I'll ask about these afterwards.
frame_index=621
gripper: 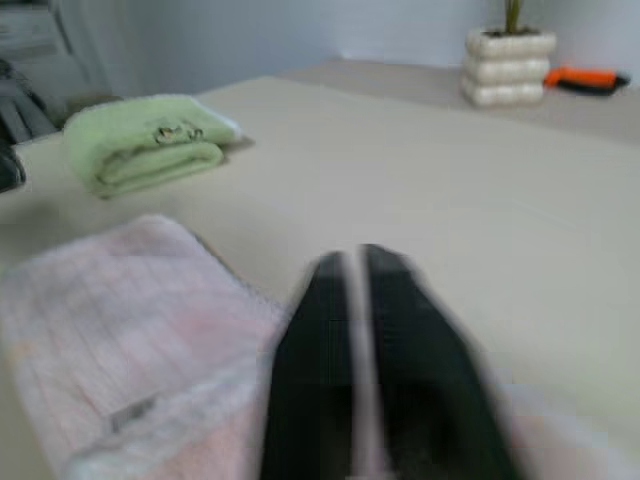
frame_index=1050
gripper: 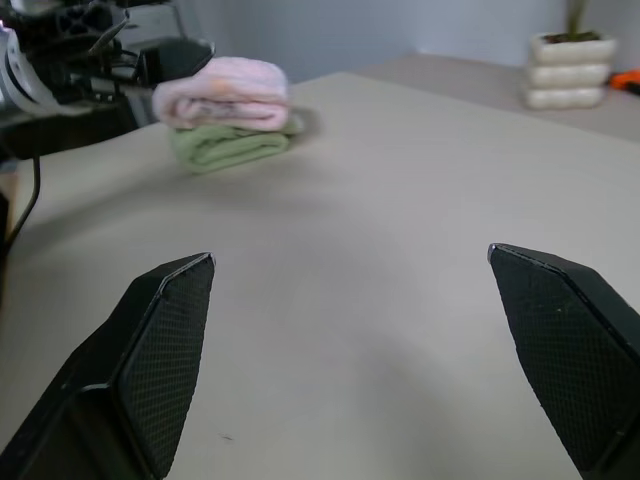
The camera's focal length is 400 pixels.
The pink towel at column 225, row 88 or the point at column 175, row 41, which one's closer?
The point at column 175, row 41

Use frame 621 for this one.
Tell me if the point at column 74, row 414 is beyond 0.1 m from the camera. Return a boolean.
True

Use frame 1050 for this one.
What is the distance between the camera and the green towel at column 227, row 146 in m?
0.471 m

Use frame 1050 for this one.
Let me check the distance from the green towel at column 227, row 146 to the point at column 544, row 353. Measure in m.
0.442 m

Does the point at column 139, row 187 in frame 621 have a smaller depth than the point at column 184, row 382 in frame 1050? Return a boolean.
False

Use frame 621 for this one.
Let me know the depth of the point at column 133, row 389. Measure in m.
0.180 m

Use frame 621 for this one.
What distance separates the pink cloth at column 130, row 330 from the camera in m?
0.207 m

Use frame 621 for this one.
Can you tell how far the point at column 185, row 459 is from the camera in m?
0.145 m

